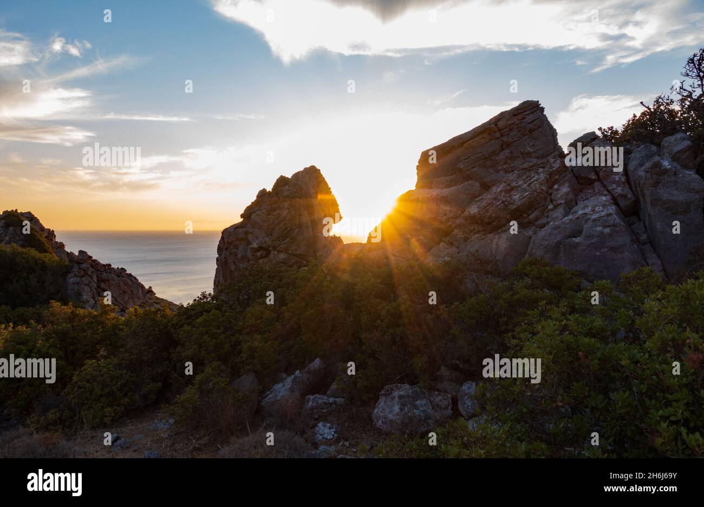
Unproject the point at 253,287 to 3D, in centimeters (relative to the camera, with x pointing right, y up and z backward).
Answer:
(-428, -149, -1580)

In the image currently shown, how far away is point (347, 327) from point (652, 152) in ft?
50.0

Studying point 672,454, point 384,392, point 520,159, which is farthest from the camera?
point 520,159

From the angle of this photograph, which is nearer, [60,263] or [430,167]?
[430,167]

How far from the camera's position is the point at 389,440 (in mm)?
8398

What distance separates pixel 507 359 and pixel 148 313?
43.2 ft

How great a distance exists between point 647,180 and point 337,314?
13221 millimetres

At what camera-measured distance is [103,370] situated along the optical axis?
11.9m

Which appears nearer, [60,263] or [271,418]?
[271,418]

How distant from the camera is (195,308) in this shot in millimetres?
14617

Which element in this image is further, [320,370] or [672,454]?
[320,370]

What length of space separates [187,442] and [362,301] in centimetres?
671

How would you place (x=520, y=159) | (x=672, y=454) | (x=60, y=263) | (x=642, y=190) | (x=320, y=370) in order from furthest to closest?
(x=60, y=263) > (x=520, y=159) > (x=642, y=190) > (x=320, y=370) > (x=672, y=454)

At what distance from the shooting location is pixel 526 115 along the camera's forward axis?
66.3 ft

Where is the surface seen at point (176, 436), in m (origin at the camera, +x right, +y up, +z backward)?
(-4.94, -5.13, -10.20)

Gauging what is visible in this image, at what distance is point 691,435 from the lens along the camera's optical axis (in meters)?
3.85

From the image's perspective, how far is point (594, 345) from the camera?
18.1ft

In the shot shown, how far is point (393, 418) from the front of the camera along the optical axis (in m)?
9.18

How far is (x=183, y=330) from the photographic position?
522 inches

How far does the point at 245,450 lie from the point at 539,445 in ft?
20.9

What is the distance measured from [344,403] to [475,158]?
628 inches

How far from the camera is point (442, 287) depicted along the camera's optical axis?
12.7 meters

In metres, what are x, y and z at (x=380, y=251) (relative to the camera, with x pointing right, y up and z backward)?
(1.56, 0.09, -19.91)
